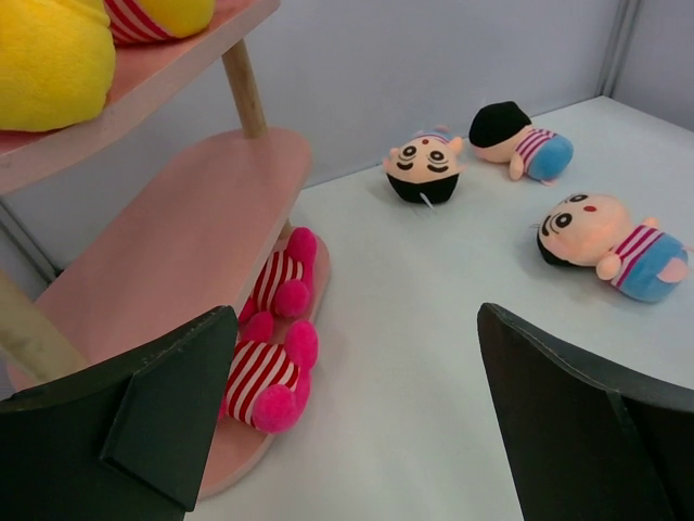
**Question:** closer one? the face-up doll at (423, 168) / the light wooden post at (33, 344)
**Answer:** light wooden post

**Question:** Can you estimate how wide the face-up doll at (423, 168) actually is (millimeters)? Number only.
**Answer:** 124

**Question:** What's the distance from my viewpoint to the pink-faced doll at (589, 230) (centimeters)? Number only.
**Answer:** 50.5

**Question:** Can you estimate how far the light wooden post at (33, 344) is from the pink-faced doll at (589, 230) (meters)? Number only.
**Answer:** 0.545

